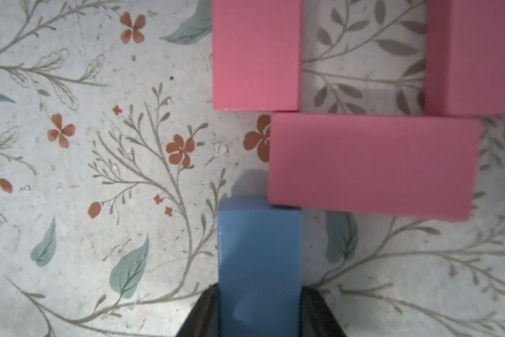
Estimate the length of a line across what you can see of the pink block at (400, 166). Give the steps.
Physical size ≈ 6.0 cm
Edge pixels: (269, 162), (476, 169)
Apparent size = √((476 - 269)² + (169 - 162)²) = 207 px
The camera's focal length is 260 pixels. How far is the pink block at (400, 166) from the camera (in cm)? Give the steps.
Distance from the camera = focal length · physical size / apparent size = 260 · 6.0 / 207 = 7.5 cm
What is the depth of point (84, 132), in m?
0.114
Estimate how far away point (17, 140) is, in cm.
12.1
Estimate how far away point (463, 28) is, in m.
0.071
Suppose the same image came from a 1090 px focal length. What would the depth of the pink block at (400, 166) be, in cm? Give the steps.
Distance from the camera = focal length · physical size / apparent size = 1090 · 6.0 / 207 = 31.6 cm
